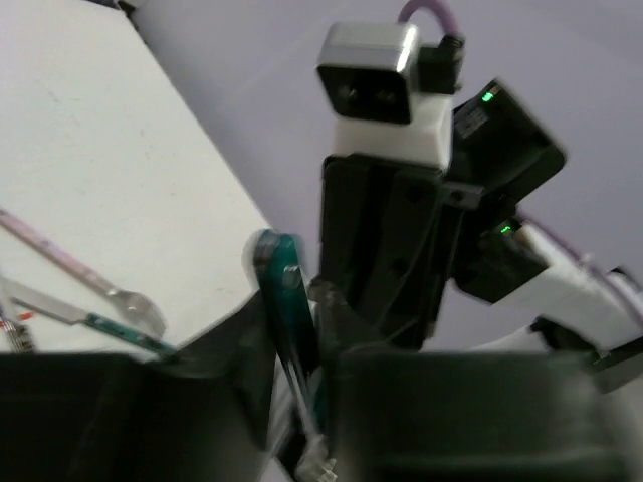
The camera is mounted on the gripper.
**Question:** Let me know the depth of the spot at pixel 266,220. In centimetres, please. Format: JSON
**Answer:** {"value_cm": 78.4}

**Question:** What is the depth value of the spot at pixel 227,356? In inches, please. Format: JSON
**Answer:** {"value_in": 3.0}

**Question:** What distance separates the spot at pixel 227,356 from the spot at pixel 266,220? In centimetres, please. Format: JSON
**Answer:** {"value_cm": 71.4}

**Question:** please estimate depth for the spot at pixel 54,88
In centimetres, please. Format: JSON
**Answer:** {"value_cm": 50.6}

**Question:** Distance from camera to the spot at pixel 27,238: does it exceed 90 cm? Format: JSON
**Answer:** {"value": false}

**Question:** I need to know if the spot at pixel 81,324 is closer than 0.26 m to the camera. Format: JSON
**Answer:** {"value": false}

